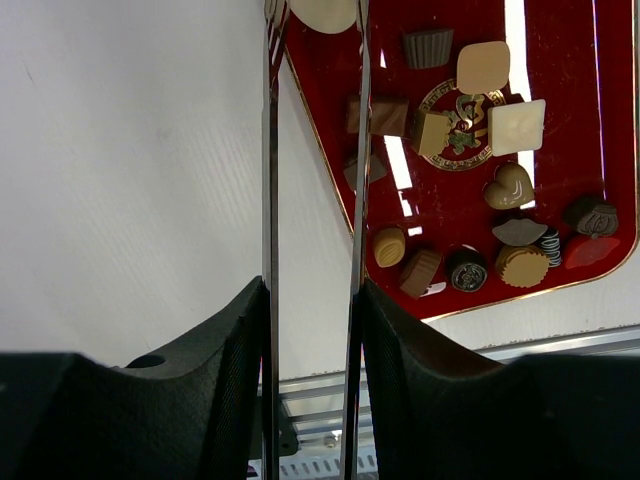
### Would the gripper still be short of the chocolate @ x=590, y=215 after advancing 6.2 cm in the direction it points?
Yes.

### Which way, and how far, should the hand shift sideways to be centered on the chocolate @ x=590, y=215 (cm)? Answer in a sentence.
The off-center distance of the chocolate @ x=590, y=215 from the gripper centerline is 17 cm to the right.

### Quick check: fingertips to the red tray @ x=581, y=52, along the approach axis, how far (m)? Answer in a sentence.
The approach-axis offset between the TCP and the red tray @ x=581, y=52 is 0.13 m.

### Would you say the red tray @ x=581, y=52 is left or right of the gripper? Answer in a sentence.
Relative to my fingers, the red tray @ x=581, y=52 is on my right.

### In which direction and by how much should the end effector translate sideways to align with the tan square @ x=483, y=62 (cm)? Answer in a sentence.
The sideways correction needed to align the end effector with the tan square @ x=483, y=62 is 9 cm to the right.

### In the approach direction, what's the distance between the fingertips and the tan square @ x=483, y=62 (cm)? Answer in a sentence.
The approach-axis offset between the TCP and the tan square @ x=483, y=62 is 12 cm.

